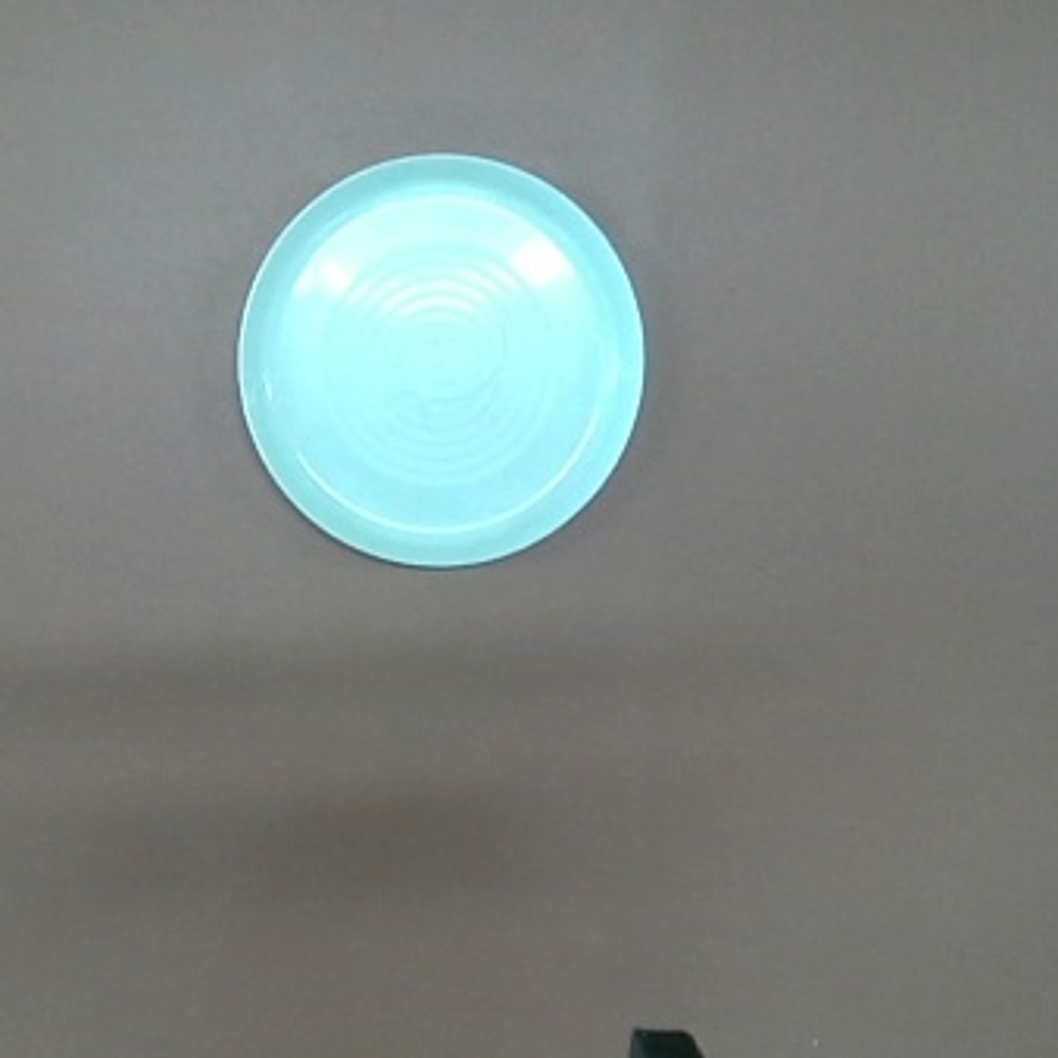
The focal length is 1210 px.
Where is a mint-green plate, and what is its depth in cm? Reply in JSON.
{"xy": [444, 319], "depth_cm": 56.1}
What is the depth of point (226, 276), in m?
0.558
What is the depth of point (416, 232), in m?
0.555
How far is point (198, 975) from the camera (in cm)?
60.9
